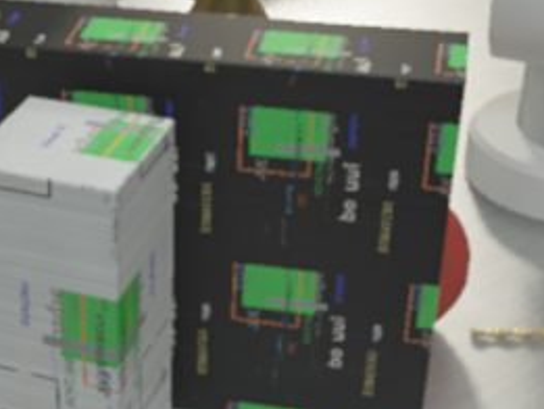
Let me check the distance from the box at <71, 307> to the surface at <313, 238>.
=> 5.1 inches
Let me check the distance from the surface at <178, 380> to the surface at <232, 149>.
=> 5.2 inches
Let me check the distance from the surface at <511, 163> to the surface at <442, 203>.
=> 10.4 inches
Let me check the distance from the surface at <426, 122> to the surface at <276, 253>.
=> 3.7 inches
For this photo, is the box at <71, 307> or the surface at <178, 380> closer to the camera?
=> the box at <71, 307>
